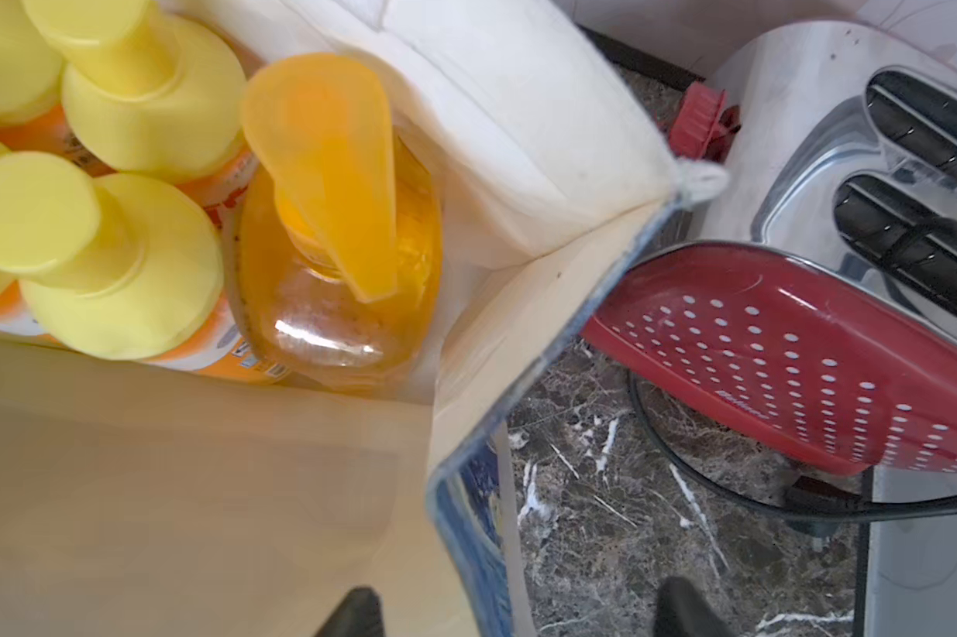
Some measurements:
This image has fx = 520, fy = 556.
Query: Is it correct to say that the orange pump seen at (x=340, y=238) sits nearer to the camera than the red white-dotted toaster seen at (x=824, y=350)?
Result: Yes
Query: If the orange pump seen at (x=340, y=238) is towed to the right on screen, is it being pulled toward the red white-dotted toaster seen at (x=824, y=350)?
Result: Yes
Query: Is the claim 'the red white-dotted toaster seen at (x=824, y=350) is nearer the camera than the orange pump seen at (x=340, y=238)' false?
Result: Yes
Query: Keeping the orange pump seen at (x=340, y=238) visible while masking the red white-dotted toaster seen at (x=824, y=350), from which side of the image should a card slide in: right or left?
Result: Right
